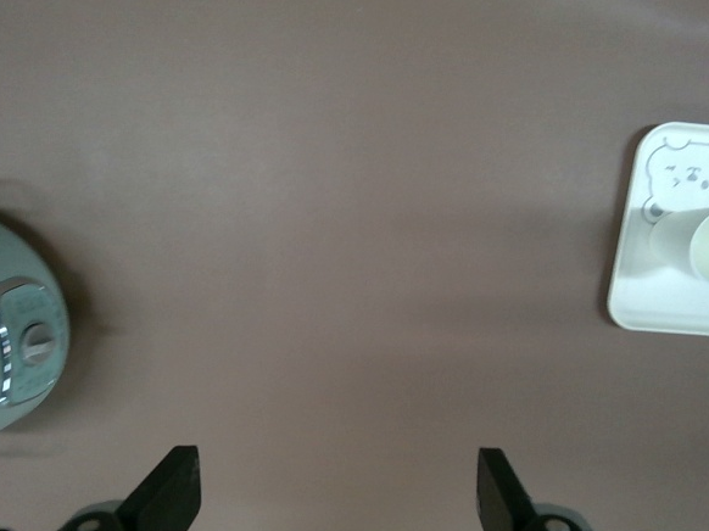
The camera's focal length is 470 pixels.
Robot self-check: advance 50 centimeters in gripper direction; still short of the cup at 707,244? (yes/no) no
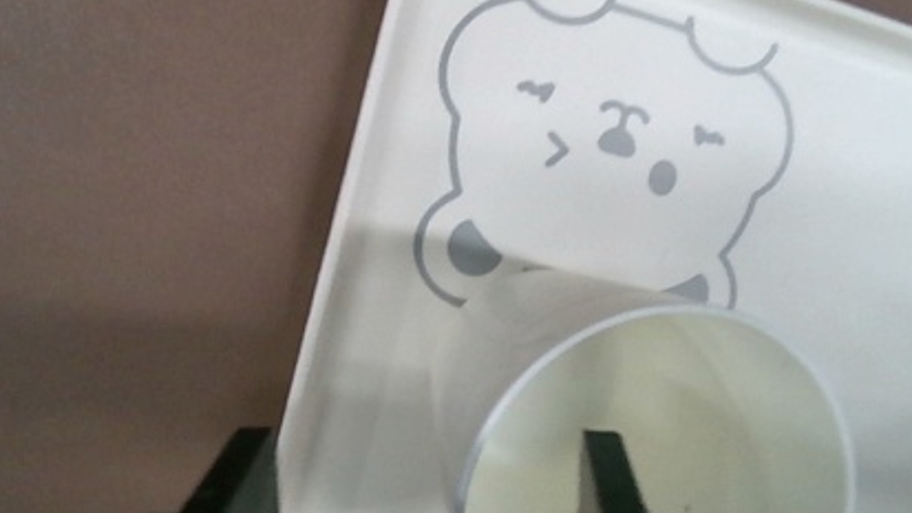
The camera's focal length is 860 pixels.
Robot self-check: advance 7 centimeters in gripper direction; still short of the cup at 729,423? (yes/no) no
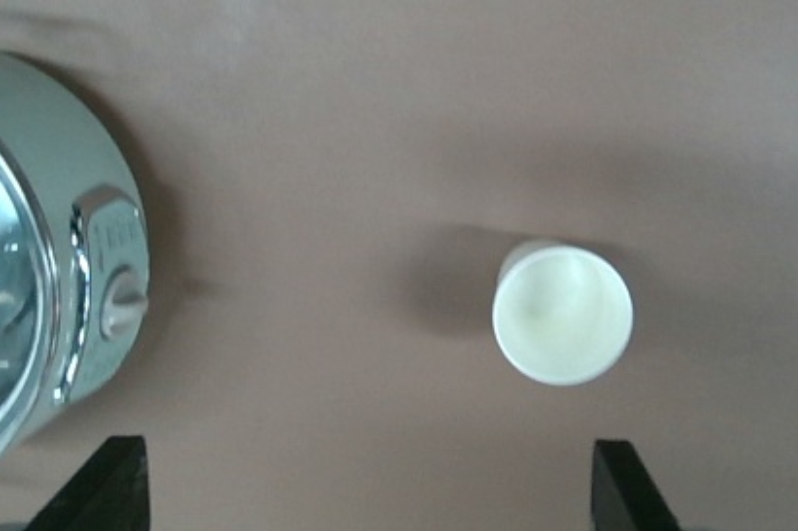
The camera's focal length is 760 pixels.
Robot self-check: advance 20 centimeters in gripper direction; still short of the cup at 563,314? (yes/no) yes
